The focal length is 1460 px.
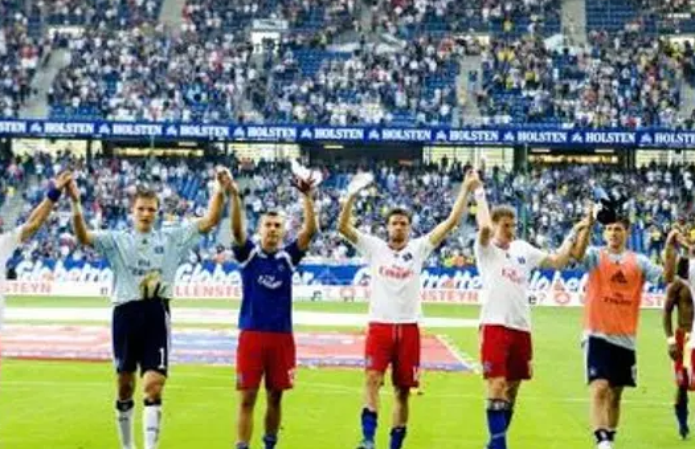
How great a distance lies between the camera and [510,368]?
1364 cm

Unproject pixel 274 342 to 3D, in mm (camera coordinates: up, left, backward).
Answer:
(-1068, 660, -13229)

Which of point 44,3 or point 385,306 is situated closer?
point 385,306

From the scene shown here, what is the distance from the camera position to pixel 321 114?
63080mm

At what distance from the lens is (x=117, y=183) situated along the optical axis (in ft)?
200

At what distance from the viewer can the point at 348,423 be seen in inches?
685

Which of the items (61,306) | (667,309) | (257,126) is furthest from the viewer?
(257,126)

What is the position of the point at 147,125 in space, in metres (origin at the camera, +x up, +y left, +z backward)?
(4.22, 8.49, -61.95)

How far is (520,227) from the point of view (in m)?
56.7

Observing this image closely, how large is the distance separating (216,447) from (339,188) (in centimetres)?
4683

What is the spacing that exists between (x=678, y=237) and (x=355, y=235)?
3028 mm

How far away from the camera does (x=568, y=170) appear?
6354 centimetres

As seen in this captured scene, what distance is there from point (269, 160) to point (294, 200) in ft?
16.4

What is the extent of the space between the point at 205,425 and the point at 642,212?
44298 mm

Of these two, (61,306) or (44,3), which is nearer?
(61,306)

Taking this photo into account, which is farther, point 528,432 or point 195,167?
point 195,167

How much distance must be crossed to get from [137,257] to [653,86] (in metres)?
53.9

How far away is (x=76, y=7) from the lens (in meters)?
68.6

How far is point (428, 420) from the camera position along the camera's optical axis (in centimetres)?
1774

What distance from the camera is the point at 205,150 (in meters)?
65.2

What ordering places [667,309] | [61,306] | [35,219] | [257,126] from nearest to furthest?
1. [35,219]
2. [667,309]
3. [61,306]
4. [257,126]

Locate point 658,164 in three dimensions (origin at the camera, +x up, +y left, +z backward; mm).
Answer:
(2583, -13487, -63293)

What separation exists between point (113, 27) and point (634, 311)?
56.7 metres
